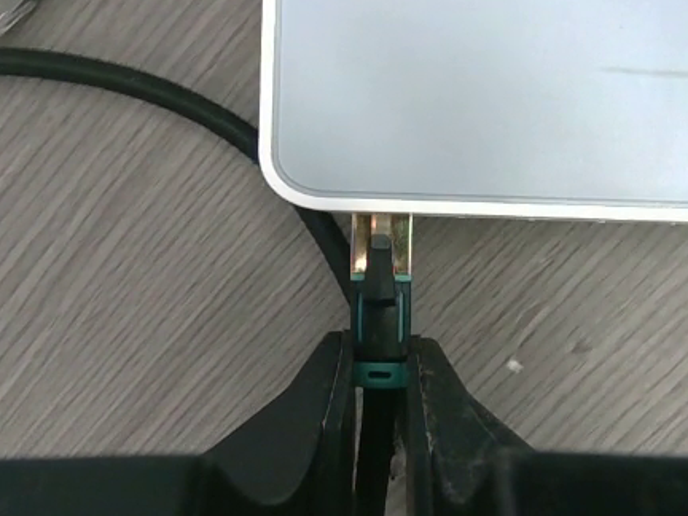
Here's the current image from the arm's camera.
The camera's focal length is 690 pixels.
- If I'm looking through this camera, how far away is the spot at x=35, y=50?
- 18.1 centimetres
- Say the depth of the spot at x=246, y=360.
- 17.2 centimetres
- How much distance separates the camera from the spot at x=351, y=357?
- 12.7 centimetres
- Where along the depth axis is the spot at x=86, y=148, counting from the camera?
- 18.1 centimetres
